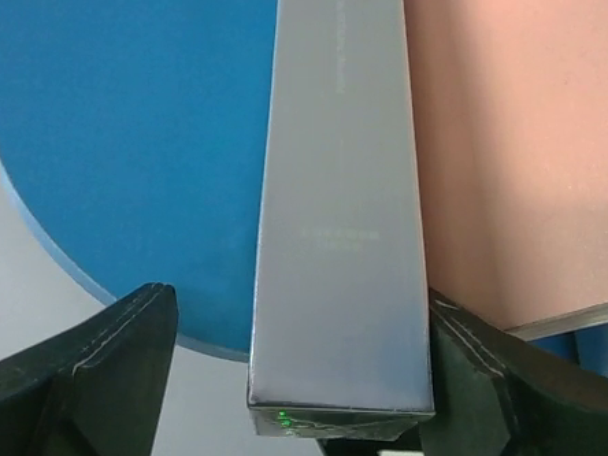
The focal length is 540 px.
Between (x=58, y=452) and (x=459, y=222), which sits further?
(x=459, y=222)

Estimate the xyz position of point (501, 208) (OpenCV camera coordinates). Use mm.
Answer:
(49, -5, 135)

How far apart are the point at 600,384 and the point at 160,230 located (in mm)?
119

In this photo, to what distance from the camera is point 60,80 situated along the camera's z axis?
16.7 cm

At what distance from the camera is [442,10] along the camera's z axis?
171 mm

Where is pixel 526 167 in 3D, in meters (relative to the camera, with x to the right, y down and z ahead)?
(0.053, -0.015, 0.130)

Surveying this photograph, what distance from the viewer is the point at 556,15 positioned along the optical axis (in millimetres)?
130

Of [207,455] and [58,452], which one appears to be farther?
[207,455]

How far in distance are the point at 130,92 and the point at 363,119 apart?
81mm

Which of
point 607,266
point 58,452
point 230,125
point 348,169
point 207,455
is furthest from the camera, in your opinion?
point 207,455

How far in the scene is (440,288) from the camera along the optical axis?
0.147m

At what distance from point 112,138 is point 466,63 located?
0.358 feet

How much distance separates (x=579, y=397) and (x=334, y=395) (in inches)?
1.90

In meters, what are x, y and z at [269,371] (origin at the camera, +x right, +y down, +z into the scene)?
(-0.007, 0.029, 0.108)

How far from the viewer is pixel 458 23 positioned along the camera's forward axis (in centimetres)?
16.4

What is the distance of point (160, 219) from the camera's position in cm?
16.0

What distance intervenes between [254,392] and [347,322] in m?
0.024

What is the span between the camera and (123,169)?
16.3cm

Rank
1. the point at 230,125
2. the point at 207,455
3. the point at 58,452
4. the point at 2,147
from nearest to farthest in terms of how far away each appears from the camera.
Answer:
the point at 58,452 < the point at 2,147 < the point at 230,125 < the point at 207,455

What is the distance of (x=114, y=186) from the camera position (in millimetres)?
160

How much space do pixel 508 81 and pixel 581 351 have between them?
12.3 centimetres

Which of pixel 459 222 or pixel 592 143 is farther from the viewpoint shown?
pixel 459 222

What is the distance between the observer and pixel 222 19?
194 mm
